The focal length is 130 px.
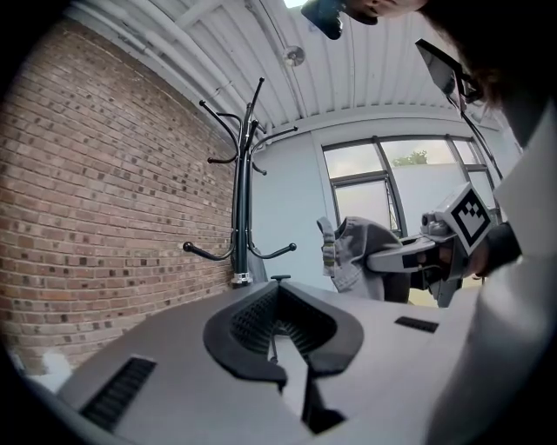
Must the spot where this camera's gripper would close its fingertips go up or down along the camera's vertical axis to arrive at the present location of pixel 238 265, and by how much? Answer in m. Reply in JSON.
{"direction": "down", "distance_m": 0.061}

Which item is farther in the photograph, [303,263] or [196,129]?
[303,263]

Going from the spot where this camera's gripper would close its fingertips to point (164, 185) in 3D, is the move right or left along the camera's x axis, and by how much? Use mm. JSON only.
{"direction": "left", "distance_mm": 848}

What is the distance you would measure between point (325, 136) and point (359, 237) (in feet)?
6.91

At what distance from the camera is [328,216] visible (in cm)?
152.3

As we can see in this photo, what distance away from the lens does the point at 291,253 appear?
5.294 feet

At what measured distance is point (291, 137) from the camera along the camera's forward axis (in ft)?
6.12

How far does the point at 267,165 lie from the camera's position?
194.2cm

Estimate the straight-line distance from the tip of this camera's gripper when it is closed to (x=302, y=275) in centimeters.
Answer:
157.4

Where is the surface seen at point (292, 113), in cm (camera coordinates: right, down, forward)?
(22.5, -159.3, 162.5)

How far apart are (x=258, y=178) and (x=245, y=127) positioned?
156.6 centimetres

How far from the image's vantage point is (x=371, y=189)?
1.64m

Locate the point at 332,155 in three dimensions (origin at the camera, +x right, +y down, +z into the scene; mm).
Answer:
(868, -1049, 1888)

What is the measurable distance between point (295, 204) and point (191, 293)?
146.8 cm

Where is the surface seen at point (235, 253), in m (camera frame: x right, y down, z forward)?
(-0.108, 0.084, 0.323)

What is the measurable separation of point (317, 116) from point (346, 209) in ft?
4.76

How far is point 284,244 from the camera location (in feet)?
5.48

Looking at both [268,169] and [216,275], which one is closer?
[216,275]

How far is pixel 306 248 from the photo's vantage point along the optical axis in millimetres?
1561

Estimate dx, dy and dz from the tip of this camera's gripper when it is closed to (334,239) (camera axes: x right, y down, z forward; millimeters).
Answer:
(86, -22, 95)

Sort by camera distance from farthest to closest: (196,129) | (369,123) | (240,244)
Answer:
(369,123)
(196,129)
(240,244)

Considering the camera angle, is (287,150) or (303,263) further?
(287,150)

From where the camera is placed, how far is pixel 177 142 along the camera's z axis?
0.86 metres

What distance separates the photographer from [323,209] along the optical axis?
5.105 feet

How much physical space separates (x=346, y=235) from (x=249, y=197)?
27.4 cm

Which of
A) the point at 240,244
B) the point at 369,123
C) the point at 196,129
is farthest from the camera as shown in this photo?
the point at 369,123

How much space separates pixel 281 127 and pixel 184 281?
231.8 centimetres
